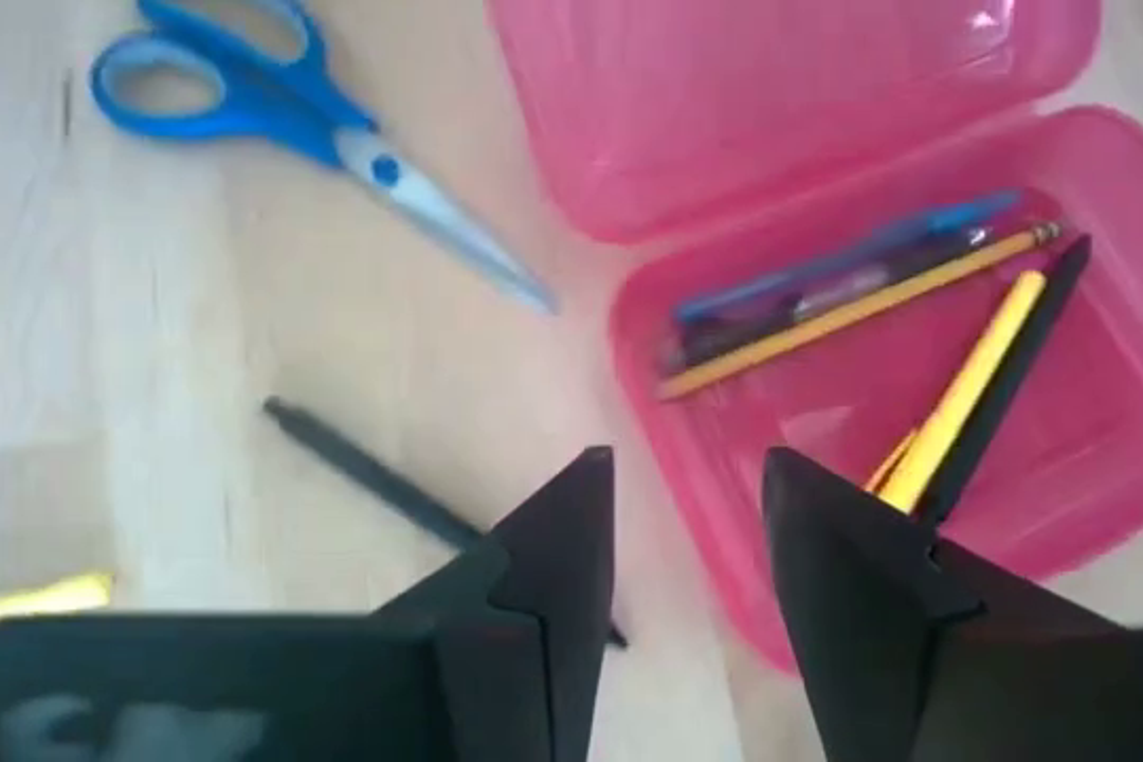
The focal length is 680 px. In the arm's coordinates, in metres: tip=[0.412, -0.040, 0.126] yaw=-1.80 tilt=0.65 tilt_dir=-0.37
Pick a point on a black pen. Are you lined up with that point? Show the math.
Black pen: at (386, 492)
Spot straight below the gripper: (610, 534)
Offset right in the image ≈ -0.073 m
Offset up in the image ≈ 0.013 m
Image right, in the arm's axes = (cos(yaw), sin(yaw)) = (cos(-1.80), sin(-1.80)) = (-0.227, -0.974)
Image up, in the arm's axes = (-sin(yaw), cos(yaw)) = (0.974, -0.227)
Move = offset right * image right + offset up * image up = -0.073 * (-0.227, -0.974) + 0.013 * (0.974, -0.227) = (0.029, 0.068) m
Goal = tip + move = (0.412, -0.040) + (0.029, 0.068) = (0.441, 0.028) m
Distance to move = sqrt(0.029^2 + 0.068^2) = 0.074 m
Lined up (within 0.02 m)? 0.074 >= 0.02, so no
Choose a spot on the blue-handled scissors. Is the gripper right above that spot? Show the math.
Blue-handled scissors: at (259, 102)
Spot straight below the gripper: (610, 534)
Offset right in the image ≈ -0.126 m
Offset up in the image ≈ 0.145 m
Image right, in the arm's axes = (cos(yaw), sin(yaw)) = (cos(-1.80), sin(-1.80)) = (-0.227, -0.974)
Image up, in the arm's axes = (-sin(yaw), cos(yaw)) = (0.974, -0.227)
Move = offset right * image right + offset up * image up = -0.126 * (-0.227, -0.974) + 0.145 * (0.974, -0.227) = (0.170, 0.090) m
Goal = tip + move = (0.412, -0.040) + (0.170, 0.090) = (0.582, 0.050) m
Distance to move = sqrt(0.170^2 + 0.090^2) = 0.192 m
Lined up (within 0.02 m)? 0.192 >= 0.02, so no
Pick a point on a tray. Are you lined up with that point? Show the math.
Tray: at (1103, 398)
Spot straight below the gripper: (610, 534)
Offset right in the image ≈ 0.191 m
Offset up in the image ≈ 0.052 m
Image right, in the arm's axes = (cos(yaw), sin(yaw)) = (cos(-1.80), sin(-1.80)) = (-0.227, -0.974)
Image up, in the arm's axes = (-sin(yaw), cos(yaw)) = (0.974, -0.227)
Move = offset right * image right + offset up * image up = 0.191 * (-0.227, -0.974) + 0.052 * (0.974, -0.227) = (0.007, -0.198) m
Goal = tip + move = (0.412, -0.040) + (0.007, -0.198) = (0.419, -0.238) m
Distance to move = sqrt(0.007^2 + (-0.198)^2) = 0.198 m
Lined up (within 0.02 m)? 0.198 >= 0.02, so no
